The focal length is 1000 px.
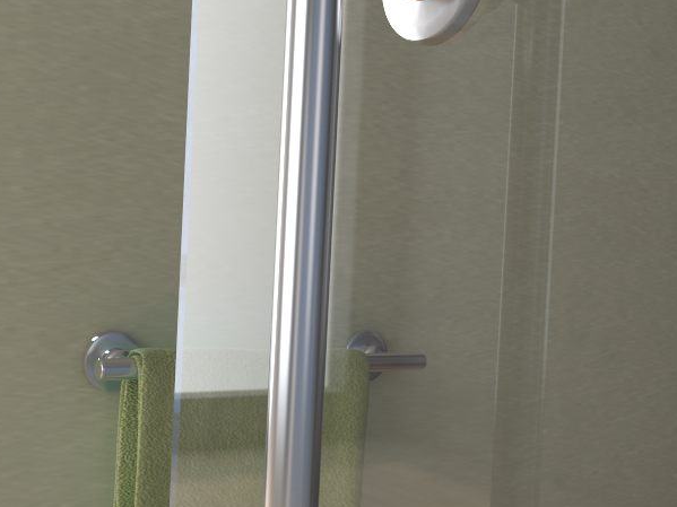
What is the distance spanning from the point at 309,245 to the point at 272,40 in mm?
140

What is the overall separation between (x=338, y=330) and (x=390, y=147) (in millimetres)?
66

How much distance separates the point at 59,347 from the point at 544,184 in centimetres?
55

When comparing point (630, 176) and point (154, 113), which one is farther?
point (154, 113)

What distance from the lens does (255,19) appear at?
40 cm

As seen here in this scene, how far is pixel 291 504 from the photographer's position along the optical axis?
0.27m

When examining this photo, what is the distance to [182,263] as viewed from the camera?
0.45 m

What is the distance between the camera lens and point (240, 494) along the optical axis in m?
0.40

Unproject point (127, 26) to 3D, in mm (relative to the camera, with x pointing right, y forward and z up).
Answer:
(-160, 758, 172)

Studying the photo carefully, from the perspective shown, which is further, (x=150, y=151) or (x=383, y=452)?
(x=150, y=151)

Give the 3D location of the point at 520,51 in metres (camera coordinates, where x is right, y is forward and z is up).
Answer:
(0.05, 0.27, 0.05)

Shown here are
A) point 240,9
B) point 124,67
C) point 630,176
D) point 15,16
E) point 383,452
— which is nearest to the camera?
point 630,176

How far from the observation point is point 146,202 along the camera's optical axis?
0.77 metres

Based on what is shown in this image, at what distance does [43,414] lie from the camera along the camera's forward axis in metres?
0.73

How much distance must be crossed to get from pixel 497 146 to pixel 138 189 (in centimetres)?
53

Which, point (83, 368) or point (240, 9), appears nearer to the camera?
point (240, 9)

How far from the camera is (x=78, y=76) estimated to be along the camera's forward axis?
2.42ft

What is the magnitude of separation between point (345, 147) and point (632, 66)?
12cm

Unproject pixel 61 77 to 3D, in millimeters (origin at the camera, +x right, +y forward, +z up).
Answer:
(-203, 731, 129)

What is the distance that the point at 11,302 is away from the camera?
2.35 ft

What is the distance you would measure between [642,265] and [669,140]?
0.03 metres

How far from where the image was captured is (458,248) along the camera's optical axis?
293 millimetres

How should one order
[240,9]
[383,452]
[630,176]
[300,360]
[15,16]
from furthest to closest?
[15,16] → [240,9] → [383,452] → [300,360] → [630,176]
